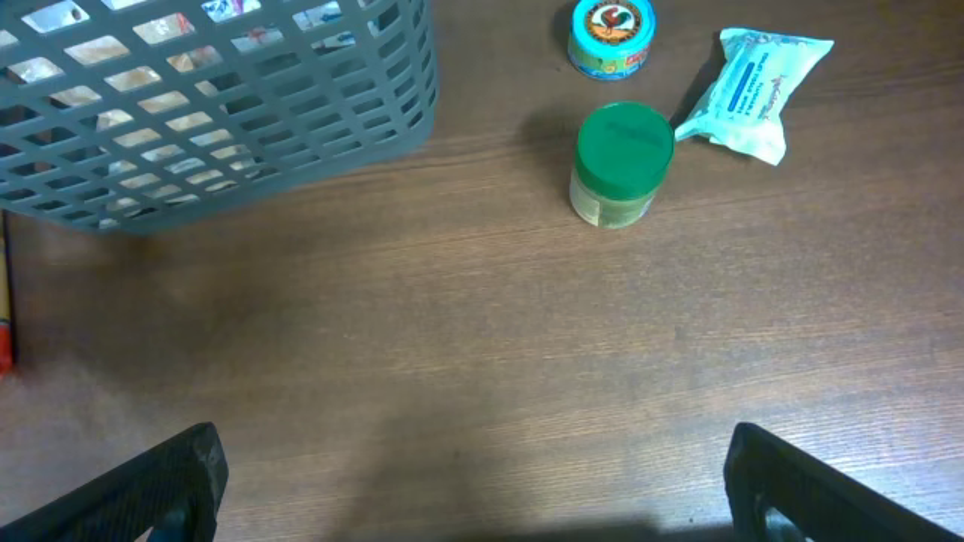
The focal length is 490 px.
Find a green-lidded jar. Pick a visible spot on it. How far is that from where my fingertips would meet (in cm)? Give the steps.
Where the fingertips would meet: at (476, 448), depth ~ 9.5 cm
Green-lidded jar: at (624, 145), depth ~ 33.6 cm
Ahead = object depth - fingertip depth = 33.6 - 9.5 = 24.1 cm
Right of the fingertips ~ 10.1 cm
Down from the fingertips ~ -12.0 cm
Distance = sqrt(ahead**2 + right**2 + down**2) = sqrt(24.1**2 + 10.1**2 + (-12.0)**2) = 28.8 cm
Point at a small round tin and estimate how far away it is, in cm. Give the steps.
Location: (613, 23)
Opposite edges: (570, 39), (651, 39)
Size in the image = 651 - 570 = 81 px
Actual size ~ 6.9 cm
Depth = focal length * actual size / size in the image = 490 * 6.9 / 81 = 41.7 cm
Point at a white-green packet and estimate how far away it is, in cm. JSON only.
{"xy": [771, 59], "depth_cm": 39.8}
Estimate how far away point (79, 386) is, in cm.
42.3
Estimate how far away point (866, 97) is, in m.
0.41
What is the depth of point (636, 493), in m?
0.35
